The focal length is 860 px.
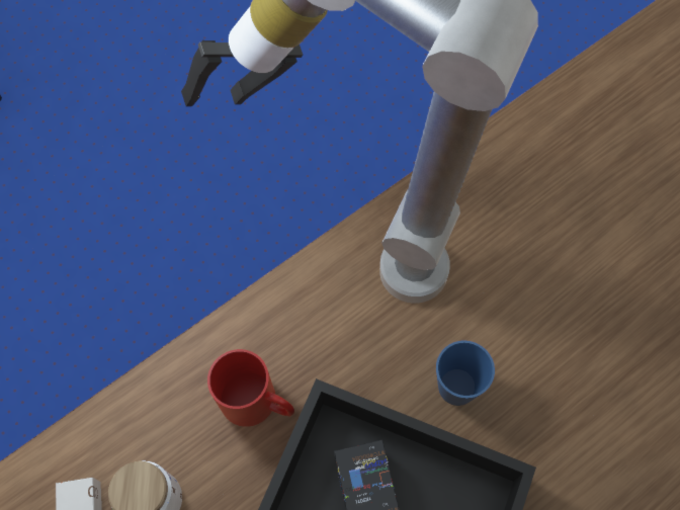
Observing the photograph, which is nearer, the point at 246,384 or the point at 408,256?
the point at 408,256

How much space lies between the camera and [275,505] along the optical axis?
43.13 inches

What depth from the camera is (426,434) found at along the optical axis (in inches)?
42.98

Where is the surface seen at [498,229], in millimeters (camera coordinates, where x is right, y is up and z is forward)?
(237, 39, 1280)

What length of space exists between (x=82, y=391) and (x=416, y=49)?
1.33 metres

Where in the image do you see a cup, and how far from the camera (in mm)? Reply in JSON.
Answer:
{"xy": [463, 371], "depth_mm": 1191}

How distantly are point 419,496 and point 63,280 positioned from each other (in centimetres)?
142.9

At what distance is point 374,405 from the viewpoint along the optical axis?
1103mm

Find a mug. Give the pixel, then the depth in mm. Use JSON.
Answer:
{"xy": [243, 387], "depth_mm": 1188}

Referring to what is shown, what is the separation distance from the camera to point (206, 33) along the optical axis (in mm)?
2571

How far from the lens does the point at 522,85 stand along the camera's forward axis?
8.167 feet

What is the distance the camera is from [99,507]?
44.20 inches

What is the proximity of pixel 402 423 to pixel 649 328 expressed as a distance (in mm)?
398

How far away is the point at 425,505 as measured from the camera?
3.685 feet

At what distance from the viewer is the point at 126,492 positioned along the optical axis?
104.4 cm

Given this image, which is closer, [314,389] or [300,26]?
[300,26]

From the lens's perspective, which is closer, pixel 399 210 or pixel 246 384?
pixel 399 210

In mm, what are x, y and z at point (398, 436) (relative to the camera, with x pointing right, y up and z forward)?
(78, -244, 1159)

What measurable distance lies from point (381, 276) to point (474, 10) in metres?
0.57
